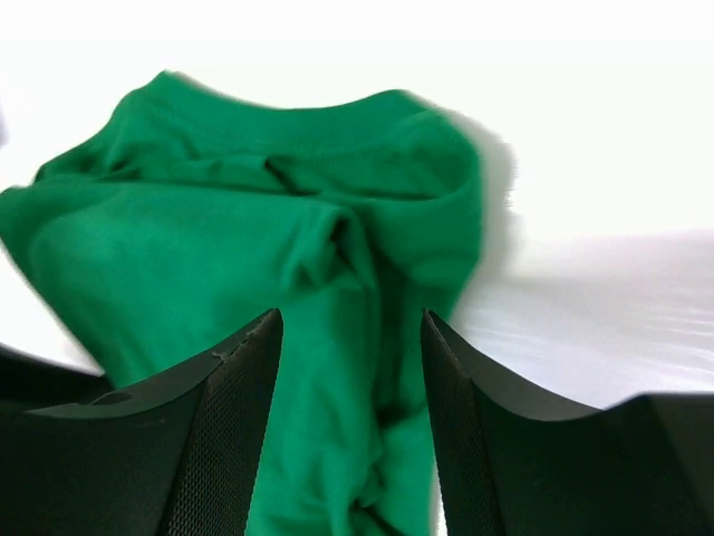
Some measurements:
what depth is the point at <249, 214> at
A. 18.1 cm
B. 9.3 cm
A. 18.1 cm
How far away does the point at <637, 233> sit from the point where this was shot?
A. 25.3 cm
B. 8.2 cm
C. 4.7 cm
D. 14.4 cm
D. 14.4 cm
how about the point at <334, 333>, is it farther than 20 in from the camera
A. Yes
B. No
B. No
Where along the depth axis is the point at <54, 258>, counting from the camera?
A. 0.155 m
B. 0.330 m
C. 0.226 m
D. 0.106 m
C. 0.226 m
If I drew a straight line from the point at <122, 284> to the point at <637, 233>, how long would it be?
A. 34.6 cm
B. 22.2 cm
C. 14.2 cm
B. 22.2 cm
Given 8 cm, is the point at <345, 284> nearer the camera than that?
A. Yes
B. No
B. No
